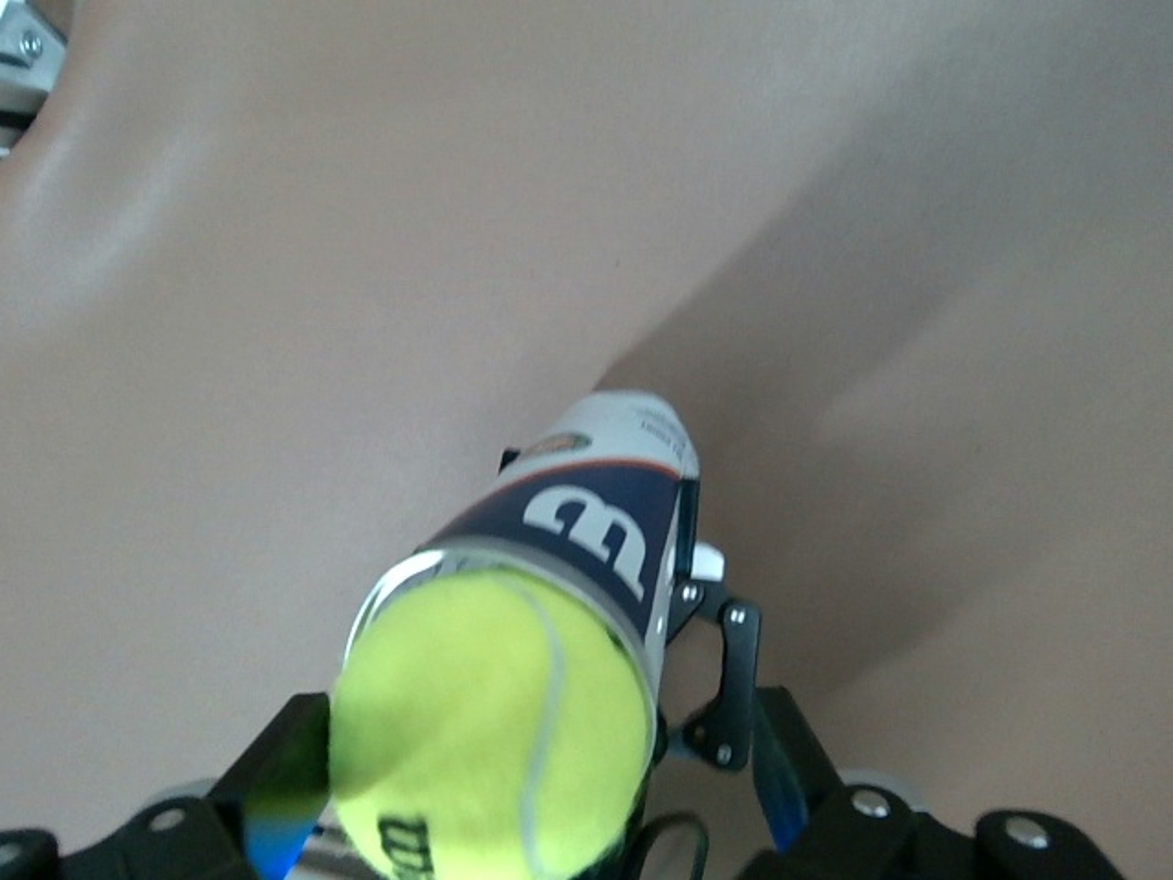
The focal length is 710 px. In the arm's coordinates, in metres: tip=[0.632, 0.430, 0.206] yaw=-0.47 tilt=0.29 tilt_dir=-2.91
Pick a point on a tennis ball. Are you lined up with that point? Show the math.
Tennis ball: at (490, 723)
Spot straight below the gripper: (543, 701)
Gap right in the picture ≈ 0.002 m
Gap up in the picture ≈ 0.022 m (measured parallel to the ground, though from here the point appears below the landing spot)
Picture right, in the arm's axes = (cos(yaw), sin(yaw)) = (cos(-0.47), sin(-0.47)) = (0.892, -0.453)
Picture up, in the arm's axes = (-sin(yaw), cos(yaw)) = (0.453, 0.892)
Move = gap right × picture right + gap up × picture up = 0.002 × (0.892, -0.453) + 0.022 × (0.453, 0.892) = (0.012, 0.019) m
New position = tip + move = (0.632, 0.430) + (0.012, 0.019) = (0.644, 0.449) m
Distance to move = √(0.012² + 0.019²) = 0.022 m
Lined up (within 0.02 m)? 0.022 ≥ 0.02, so no
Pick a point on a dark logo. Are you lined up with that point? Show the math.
Dark logo: at (400, 835)
Spot straight below the gripper: (543, 701)
Gap right in the picture ≈ -0.013 m
Gap up in the picture ≈ 0.003 m
Picture right, in the arm's axes = (cos(yaw), sin(yaw)) = (cos(-0.47), sin(-0.47)) = (0.892, -0.453)
Picture up, in the arm's axes = (-sin(yaw), cos(yaw)) = (0.453, 0.892)
Move = gap right × picture right + gap up × picture up = -0.013 × (0.892, -0.453) + 0.003 × (0.453, 0.892) = (-0.010, 0.009) m
New position = tip + move = (0.632, 0.430) + (-0.010, 0.009) = (0.622, 0.439) m
Distance to move = √((-0.010)² + 0.009²) = 0.013 m
Lined up (within 0.02 m)? 0.013 < 0.02, so yes
